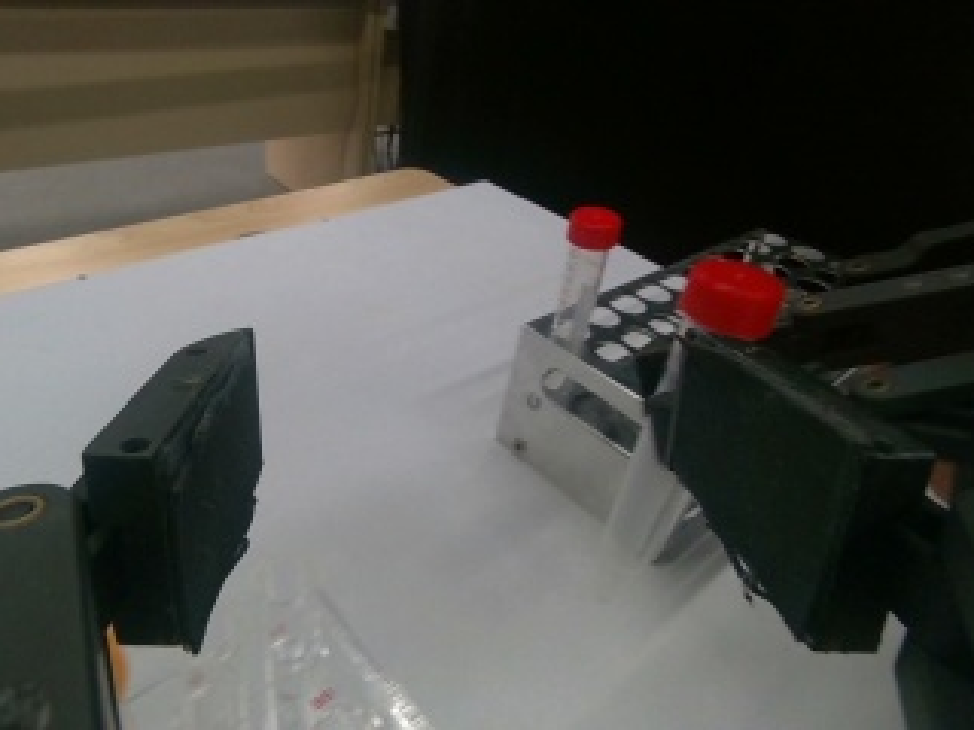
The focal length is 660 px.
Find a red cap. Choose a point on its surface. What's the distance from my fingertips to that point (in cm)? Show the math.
Where the fingertips would meet: pixel (457, 376), depth ≈ 11.2 cm
Red cap: pixel (732, 296), depth ≈ 14.9 cm
Forward = object depth - fingertip depth = 14.9 - 11.2 = 3.7 cm
Right of the fingertips ≈ 6.6 cm
Down from the fingertips ≈ -1.7 cm
Straight-line distance = √(forward² + right² + down²) = √(3.7² + 6.6² + (-1.7)²) = 7.8 cm
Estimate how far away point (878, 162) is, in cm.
86.5
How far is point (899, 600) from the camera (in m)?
0.071
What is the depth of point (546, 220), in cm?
61.2
